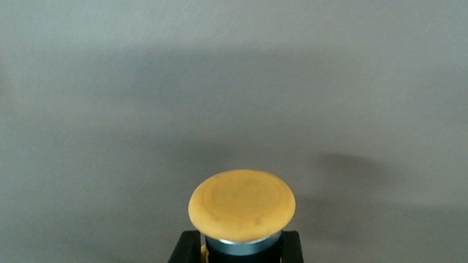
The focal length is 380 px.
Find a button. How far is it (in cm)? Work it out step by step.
Location: (242, 210)
Endpoints: (188, 206), (295, 206)
Apparent size = 295 − 188 = 107 px
Actual size ≈ 4.0 cm
Distance = focal length × actual size ÷ apparent size = 380 × 4.0 ÷ 107 = 14.2 cm
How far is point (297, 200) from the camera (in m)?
0.216
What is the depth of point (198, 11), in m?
0.210
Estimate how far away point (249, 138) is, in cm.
21.8
